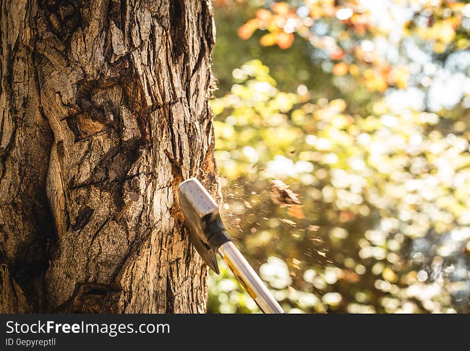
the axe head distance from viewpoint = 93.6 centimeters
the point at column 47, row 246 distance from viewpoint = 101.1 centimeters
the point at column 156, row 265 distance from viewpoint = 100.9 centimeters
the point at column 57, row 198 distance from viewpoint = 99.6 centimeters
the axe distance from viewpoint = 95.2 centimeters
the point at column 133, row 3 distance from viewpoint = 98.8 centimeters
